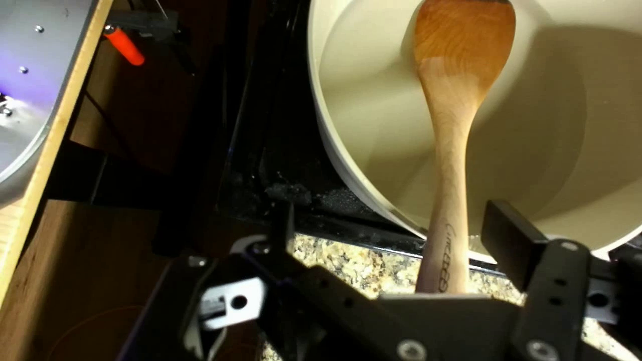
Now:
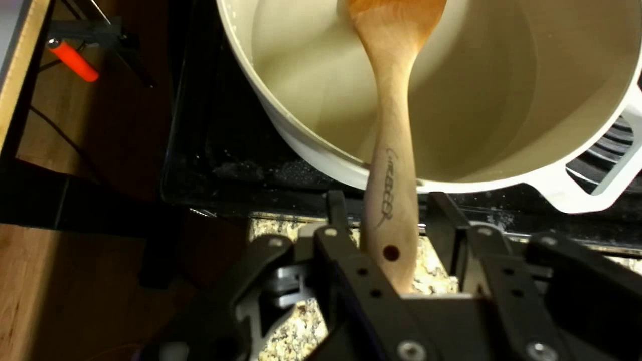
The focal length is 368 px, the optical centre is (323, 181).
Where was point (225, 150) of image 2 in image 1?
[278, 171]
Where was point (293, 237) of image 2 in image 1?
[327, 254]
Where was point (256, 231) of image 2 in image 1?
[294, 243]
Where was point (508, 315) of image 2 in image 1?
on the gripper
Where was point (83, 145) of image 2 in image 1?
[107, 108]
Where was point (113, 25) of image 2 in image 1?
[170, 19]
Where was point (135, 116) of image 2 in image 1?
[160, 85]
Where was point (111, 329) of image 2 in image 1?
[120, 289]
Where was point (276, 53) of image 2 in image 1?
[338, 86]
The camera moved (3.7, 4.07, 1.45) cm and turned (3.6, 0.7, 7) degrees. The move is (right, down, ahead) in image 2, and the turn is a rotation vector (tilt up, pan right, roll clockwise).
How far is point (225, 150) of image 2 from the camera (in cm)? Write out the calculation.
In image 1: (278, 171)
Lens distortion: small
Corrected for the turn = (278, 171) rotated by (-3.6, -0.7, -7) degrees = (274, 200)
Parallax in y = 200 − 150 = 50 px
Pixels from centre = 200 − 181 = 19 px
Depth = (focal length × move down − pixels from centre × move ahead) ÷ parallax = (368 × 4.07 − 19 × 1.45) ÷ 50 = (1497.76 − 27.55) ÷ 50 = 1470.21 ÷ 50 = 29.4 cm
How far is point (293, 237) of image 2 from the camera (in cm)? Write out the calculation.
In image 1: (327, 254)
Lens distortion: small
Corrected for the turn = (327, 254) rotated by (-3.6, -0.7, -7) degrees = (333, 278)
Parallax in y = 278 − 237 = 41 px
Pixels from centre = 278 − 181 = 97 px
Depth = (focal length × move down − pixels from centre × move ahead) ÷ parallax = (368 × 4.07 − 97 × 1.45) ÷ 41 = (1497.76 − 140.65) ÷ 41 = 1357.11 ÷ 41 = 33.1 cm
